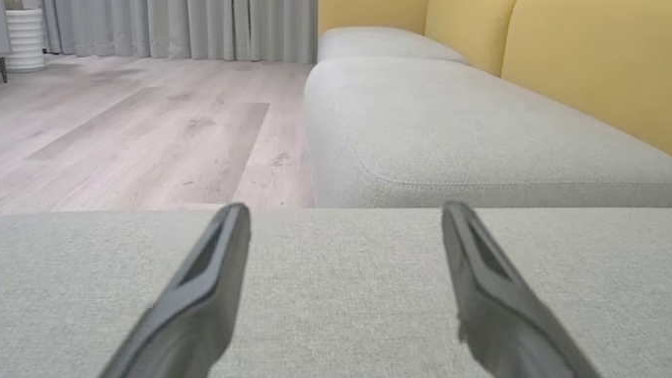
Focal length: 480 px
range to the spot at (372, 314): 29.8 centimetres
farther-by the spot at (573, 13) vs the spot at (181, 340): 111.5 centimetres
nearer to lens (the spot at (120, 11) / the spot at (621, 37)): The spot at (621, 37)
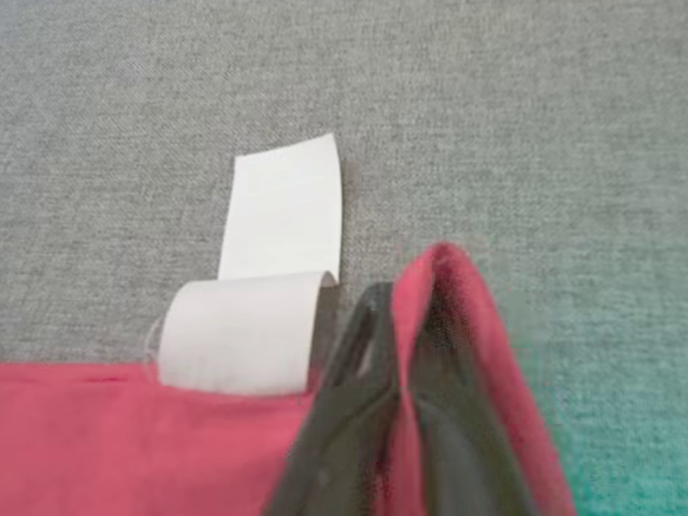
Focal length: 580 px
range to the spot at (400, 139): 12.4 centimetres
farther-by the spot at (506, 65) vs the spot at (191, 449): 2.5 centimetres
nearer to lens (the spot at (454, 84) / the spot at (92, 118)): The spot at (454, 84)
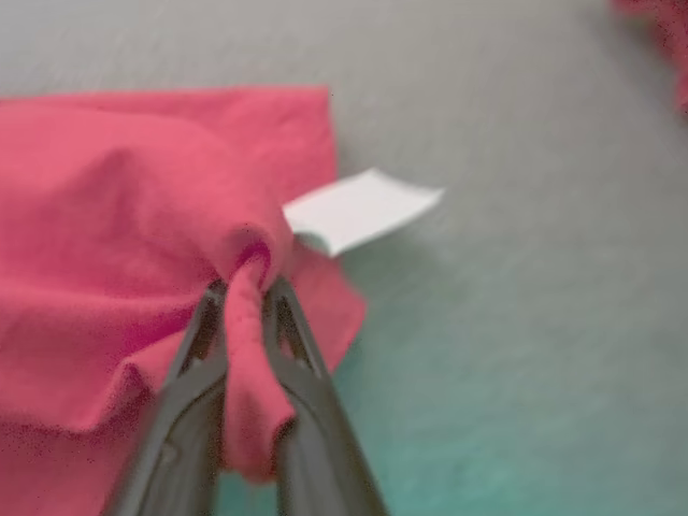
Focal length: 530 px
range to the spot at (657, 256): 14.4 centimetres
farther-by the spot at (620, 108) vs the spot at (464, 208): 3.7 centimetres
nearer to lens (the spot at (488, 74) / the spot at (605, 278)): The spot at (605, 278)
